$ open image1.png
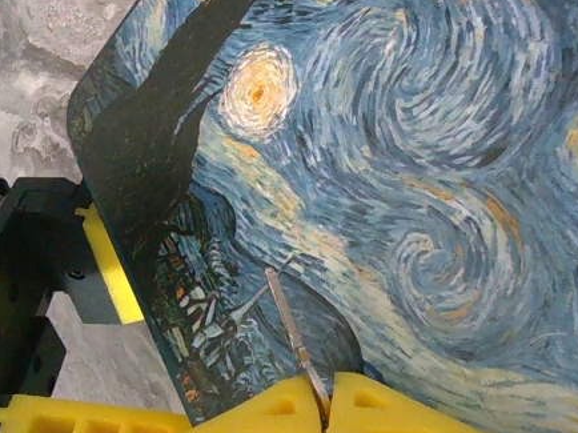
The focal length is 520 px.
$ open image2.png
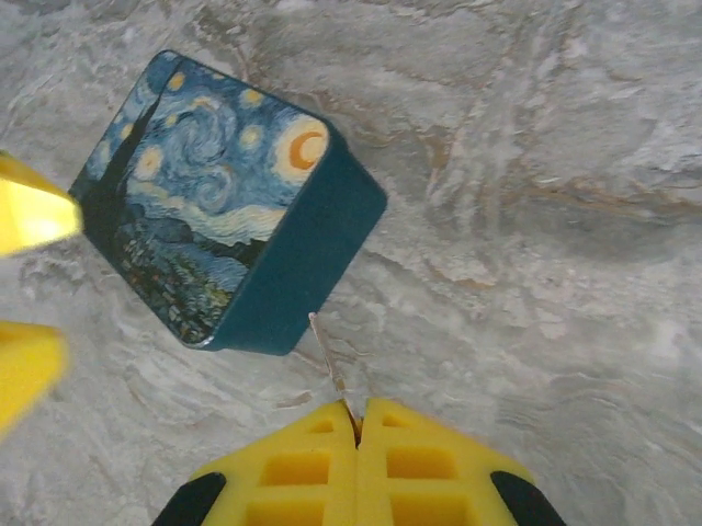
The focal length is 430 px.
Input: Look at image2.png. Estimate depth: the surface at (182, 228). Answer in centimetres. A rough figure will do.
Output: 23 cm
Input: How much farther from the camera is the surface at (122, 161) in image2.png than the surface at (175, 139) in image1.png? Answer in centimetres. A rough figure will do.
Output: 13 cm
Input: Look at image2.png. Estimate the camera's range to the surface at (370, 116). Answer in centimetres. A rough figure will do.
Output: 29 cm
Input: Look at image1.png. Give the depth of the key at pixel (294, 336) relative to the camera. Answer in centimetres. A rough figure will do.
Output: 11 cm
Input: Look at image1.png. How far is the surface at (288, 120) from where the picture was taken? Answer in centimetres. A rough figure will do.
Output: 12 cm
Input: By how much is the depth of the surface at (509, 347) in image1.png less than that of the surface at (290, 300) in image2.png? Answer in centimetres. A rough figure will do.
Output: 15 cm
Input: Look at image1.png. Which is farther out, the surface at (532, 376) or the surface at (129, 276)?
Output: the surface at (129, 276)
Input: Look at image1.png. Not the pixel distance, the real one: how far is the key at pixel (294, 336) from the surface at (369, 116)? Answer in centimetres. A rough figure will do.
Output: 5 cm
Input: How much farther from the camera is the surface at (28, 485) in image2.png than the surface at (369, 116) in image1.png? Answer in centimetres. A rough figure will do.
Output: 23 cm
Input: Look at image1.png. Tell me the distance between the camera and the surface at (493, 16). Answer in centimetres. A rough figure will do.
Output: 9 cm
